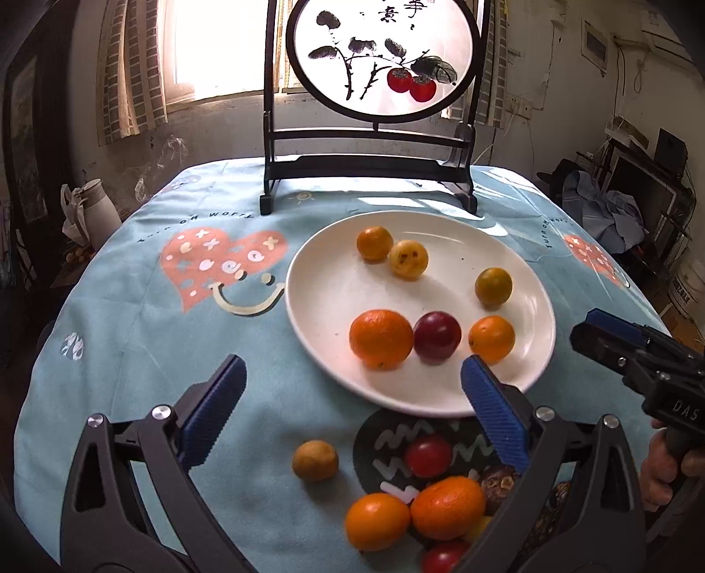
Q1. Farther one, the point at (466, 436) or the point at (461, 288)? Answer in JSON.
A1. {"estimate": "point at (461, 288)"}

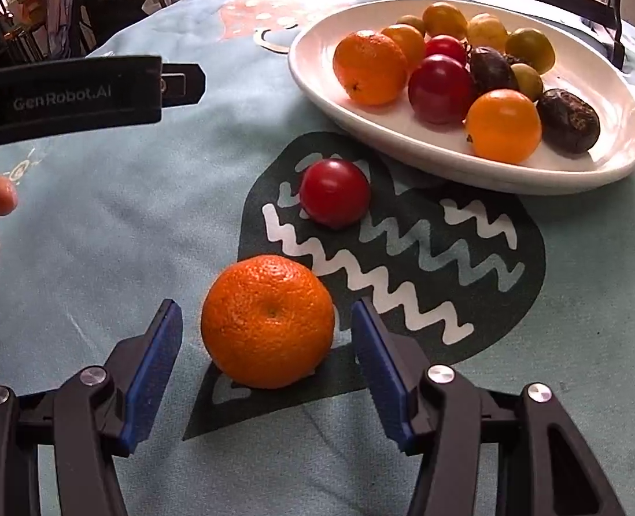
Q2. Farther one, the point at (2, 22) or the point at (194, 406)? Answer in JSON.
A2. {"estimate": "point at (2, 22)"}

